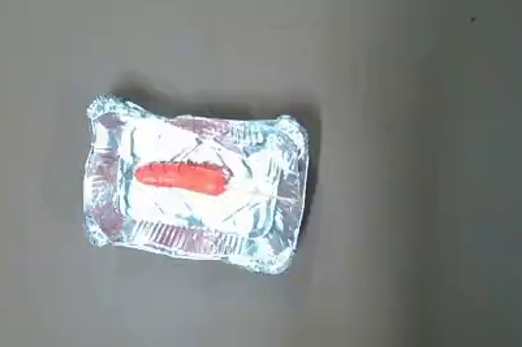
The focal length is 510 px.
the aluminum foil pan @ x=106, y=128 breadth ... 14.6 cm
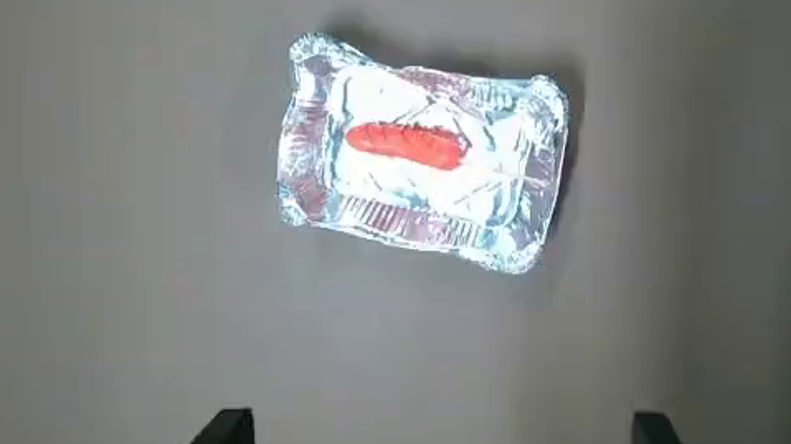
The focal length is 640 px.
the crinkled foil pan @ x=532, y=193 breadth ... 14.6 cm
